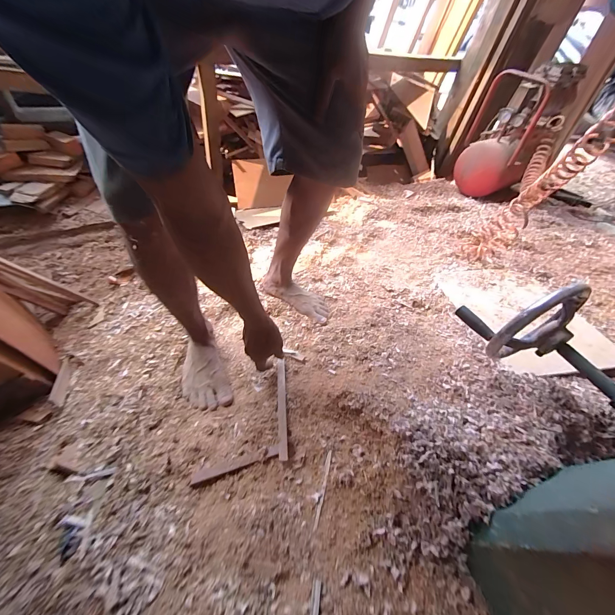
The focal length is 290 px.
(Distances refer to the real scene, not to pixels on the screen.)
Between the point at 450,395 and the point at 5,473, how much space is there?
0.84 m

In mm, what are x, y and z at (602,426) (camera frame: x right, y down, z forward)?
(626, 252, 614)

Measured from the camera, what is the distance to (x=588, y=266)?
1.07 m

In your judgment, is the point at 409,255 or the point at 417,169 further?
the point at 417,169

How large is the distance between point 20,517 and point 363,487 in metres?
0.56

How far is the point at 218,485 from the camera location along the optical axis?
0.51 metres

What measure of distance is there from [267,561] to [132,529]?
217 mm

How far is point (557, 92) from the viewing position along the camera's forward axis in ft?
4.25

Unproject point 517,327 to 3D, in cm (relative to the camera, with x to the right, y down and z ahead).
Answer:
(36.6, 3.5, 50.5)

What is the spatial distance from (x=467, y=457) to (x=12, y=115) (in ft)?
5.18

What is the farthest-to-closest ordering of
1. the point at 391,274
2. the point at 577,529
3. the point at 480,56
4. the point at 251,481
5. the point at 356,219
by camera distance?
the point at 480,56 > the point at 356,219 > the point at 391,274 > the point at 251,481 > the point at 577,529

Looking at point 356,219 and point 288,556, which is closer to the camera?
point 288,556

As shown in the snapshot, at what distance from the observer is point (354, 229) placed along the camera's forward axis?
114.5 cm

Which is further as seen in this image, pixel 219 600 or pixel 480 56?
pixel 480 56

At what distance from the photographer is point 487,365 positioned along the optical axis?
2.194 feet

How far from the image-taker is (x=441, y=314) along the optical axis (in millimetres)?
841

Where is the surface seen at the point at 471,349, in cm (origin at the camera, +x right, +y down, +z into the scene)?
(40.5, 10.5, 71.6)

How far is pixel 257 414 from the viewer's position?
592mm

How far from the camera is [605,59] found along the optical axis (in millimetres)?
1512

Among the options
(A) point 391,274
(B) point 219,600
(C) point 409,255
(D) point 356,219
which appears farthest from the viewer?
(D) point 356,219

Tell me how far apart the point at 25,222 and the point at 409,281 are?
126.9 cm

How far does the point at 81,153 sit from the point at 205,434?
1.10 metres

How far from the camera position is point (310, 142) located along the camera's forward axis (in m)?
0.51
